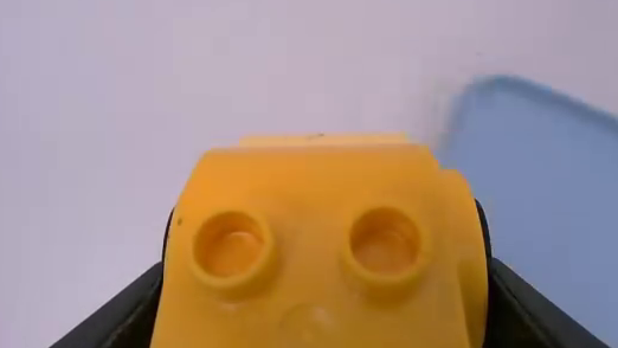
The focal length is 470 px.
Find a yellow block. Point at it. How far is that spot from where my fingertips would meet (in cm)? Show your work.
Where the fingertips would meet: at (329, 288), depth: about 9.5 cm
Yellow block: at (326, 265), depth: about 6.8 cm
Forward = object depth - fingertip depth = 6.8 - 9.5 = -2.7 cm
Right of the fingertips: about -0.1 cm
Down from the fingertips: about -1.3 cm
Distance = sqrt(forward^2 + right^2 + down^2) = sqrt((-2.7)^2 + (-0.1)^2 + (-1.3)^2) = 3.0 cm
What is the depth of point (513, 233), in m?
0.240
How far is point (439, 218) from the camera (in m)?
0.075
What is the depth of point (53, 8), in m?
0.280
